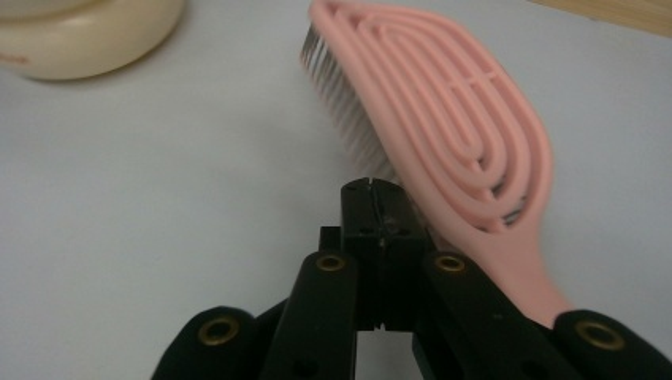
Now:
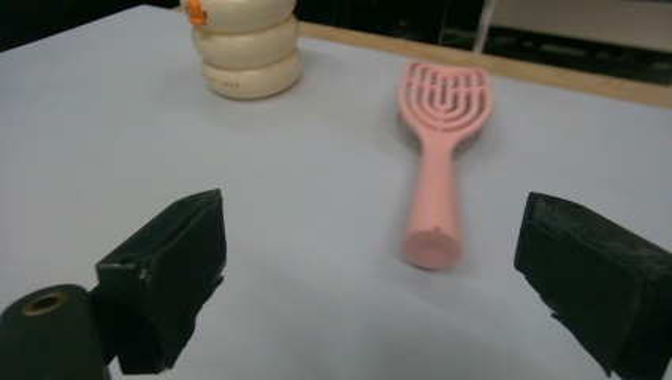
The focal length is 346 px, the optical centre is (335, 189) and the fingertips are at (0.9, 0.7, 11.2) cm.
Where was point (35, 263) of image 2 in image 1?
out of view
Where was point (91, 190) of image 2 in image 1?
out of view
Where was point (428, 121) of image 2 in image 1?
[463, 200]
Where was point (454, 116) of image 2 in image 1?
[501, 174]
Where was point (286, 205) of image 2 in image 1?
out of view
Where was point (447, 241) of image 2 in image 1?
out of view
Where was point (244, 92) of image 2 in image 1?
[52, 71]
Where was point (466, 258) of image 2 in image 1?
out of view
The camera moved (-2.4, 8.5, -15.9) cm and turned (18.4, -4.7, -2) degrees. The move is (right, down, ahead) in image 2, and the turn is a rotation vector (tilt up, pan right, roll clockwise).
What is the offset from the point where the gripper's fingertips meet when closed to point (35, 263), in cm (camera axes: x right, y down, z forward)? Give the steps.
In image 1: out of view, so can't triangulate
Estimated depth ≈ 20.9 cm
Right of the camera ≈ -18.3 cm
Down from the camera ≈ 4.5 cm
From the fingertips = (right, down, depth) - fingertips = (-18.3, 4.5, 20.9) - (0.9, 0.7, 11.2) = (-19.2, 3.8, 9.7) cm
Between the fingers? no
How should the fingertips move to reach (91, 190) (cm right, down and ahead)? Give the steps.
In image 1: out of view, so can't triangulate
Estimated depth ≈ 25.5 cm
Right of the camera ≈ -18.2 cm
Down from the camera ≈ 0.1 cm
From the fingertips = (right, down, depth) - fingertips = (-18.2, 0.1, 25.5) - (0.9, 0.7, 11.2) = (-19.1, -0.6, 14.3) cm
Between the fingers? no
